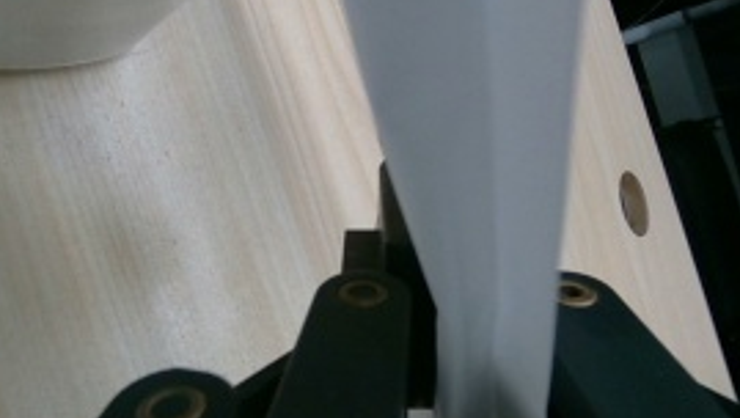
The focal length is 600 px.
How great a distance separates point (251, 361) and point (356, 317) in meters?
0.138

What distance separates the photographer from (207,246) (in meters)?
0.197

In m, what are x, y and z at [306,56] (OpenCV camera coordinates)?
(-0.026, -0.062, 0.239)

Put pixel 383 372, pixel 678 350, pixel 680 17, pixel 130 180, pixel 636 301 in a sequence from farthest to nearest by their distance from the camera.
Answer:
pixel 680 17 → pixel 678 350 → pixel 636 301 → pixel 130 180 → pixel 383 372

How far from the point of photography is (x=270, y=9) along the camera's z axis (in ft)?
0.756

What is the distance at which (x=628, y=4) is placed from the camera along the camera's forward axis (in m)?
1.655

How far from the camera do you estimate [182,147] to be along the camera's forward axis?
19.6 cm

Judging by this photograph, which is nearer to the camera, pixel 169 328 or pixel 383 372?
pixel 383 372

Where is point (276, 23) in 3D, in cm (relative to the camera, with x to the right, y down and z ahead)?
(-3.7, -7.3, 23.1)

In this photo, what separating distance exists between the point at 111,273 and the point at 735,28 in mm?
1625

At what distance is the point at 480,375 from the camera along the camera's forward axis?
0.072m

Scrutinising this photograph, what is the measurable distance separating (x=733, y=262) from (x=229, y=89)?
1237 millimetres

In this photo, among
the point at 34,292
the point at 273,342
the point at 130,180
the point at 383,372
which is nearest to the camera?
the point at 383,372

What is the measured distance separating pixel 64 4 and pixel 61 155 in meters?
0.056

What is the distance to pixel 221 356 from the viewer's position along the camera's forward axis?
0.636 feet

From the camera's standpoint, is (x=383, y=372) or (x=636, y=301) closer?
(x=383, y=372)

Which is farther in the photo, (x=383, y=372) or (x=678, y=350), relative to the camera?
(x=678, y=350)

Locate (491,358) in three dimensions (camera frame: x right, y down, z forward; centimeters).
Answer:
(1.4, 1.7, 7.0)

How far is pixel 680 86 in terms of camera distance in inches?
56.99

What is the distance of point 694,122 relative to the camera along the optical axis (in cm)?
117.0

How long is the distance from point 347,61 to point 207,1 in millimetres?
67

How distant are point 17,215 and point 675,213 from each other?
0.484 meters

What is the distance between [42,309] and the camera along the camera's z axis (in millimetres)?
161
